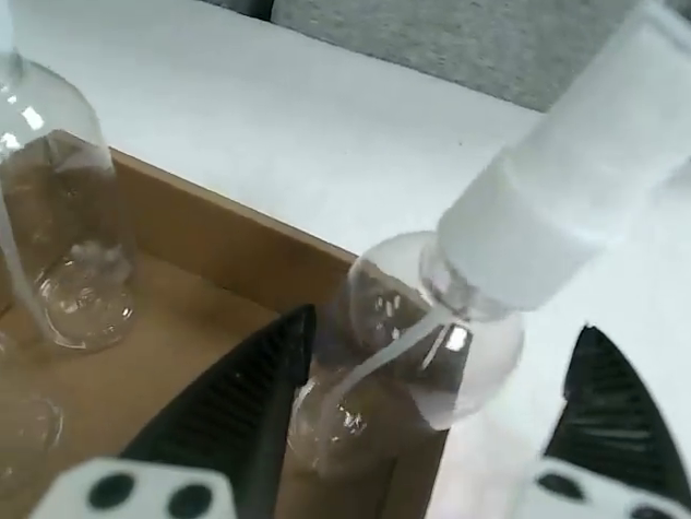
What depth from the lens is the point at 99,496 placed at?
70mm

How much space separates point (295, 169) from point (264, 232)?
10.8cm

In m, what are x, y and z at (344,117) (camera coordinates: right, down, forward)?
(-0.001, -0.089, 0.309)

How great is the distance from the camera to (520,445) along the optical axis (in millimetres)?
199

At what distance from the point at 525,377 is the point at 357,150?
159 mm

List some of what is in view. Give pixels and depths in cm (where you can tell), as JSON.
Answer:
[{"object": "cardboard box", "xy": [214, 233], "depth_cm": 18.7}, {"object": "capped bottle", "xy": [400, 379]}]

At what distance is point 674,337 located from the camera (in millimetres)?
250

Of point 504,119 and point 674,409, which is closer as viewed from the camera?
point 674,409

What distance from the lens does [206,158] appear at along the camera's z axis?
0.878 feet

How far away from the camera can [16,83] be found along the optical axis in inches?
4.60

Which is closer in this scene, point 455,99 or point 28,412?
point 28,412

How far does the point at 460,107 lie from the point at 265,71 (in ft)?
0.435

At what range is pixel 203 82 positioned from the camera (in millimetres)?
301

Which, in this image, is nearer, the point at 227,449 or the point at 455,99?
the point at 227,449

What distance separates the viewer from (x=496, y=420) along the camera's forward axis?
0.202m

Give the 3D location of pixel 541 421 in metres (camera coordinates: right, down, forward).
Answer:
(0.083, 0.068, 0.208)

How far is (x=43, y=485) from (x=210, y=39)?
0.274 metres

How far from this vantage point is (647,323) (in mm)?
252
